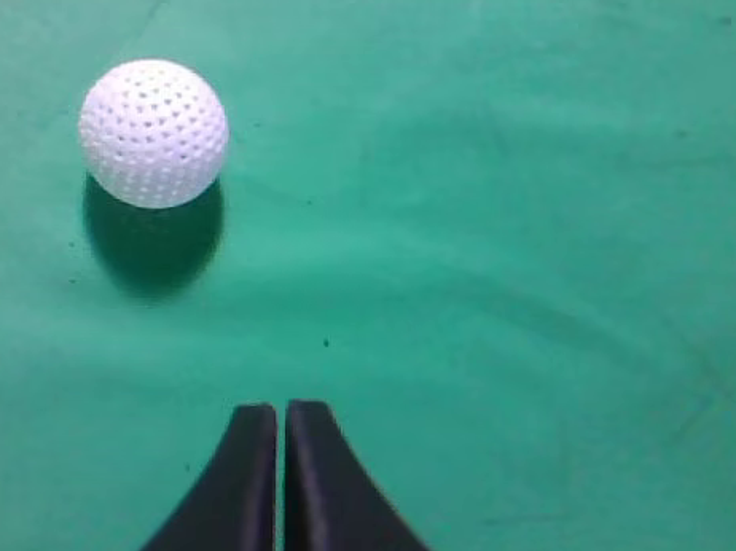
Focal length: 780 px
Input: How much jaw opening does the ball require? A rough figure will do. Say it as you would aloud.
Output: Four centimetres
